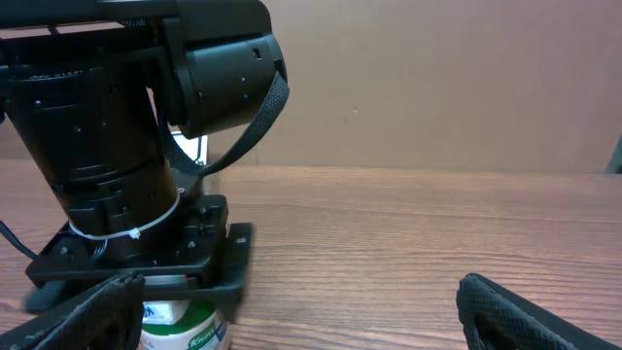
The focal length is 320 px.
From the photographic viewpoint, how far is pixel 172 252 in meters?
0.179

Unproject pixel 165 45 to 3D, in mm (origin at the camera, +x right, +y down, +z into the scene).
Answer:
(-67, -60, 147)

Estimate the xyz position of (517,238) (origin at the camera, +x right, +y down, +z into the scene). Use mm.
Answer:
(275, 85, 410)

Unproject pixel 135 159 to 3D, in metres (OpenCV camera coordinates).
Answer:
(-0.085, -0.007, 0.154)

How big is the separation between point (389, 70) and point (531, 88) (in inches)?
9.46

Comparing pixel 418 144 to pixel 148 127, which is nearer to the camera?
pixel 148 127

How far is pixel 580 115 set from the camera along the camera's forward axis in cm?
53.6

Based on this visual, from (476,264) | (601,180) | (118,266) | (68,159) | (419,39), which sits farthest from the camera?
(601,180)

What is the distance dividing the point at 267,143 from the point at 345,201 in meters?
0.218

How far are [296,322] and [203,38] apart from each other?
26.1 centimetres

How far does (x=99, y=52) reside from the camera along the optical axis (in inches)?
5.37

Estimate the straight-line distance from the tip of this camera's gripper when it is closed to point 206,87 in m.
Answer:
0.108

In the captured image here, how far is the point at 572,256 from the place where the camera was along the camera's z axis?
379 millimetres

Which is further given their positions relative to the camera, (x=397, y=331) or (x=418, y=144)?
(x=418, y=144)

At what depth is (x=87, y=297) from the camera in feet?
0.235

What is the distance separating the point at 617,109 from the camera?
52.4 cm

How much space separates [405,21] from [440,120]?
0.182 m

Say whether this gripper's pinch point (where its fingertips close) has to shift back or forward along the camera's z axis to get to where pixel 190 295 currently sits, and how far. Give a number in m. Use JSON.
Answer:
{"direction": "forward", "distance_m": 0.083}

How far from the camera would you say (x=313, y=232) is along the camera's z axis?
0.434m

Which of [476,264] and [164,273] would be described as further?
[476,264]

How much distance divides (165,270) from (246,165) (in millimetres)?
493

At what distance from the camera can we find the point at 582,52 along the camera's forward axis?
49.5 centimetres

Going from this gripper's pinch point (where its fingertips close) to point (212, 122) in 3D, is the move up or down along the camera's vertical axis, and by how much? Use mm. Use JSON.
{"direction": "up", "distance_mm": 61}

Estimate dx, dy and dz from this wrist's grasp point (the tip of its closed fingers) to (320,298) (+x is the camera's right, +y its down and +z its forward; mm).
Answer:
(13, 96, 234)

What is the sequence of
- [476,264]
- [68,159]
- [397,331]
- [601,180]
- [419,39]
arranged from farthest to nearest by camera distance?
[601,180]
[419,39]
[476,264]
[397,331]
[68,159]

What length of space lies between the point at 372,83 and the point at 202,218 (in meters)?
0.443

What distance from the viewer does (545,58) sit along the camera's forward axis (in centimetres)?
50.6
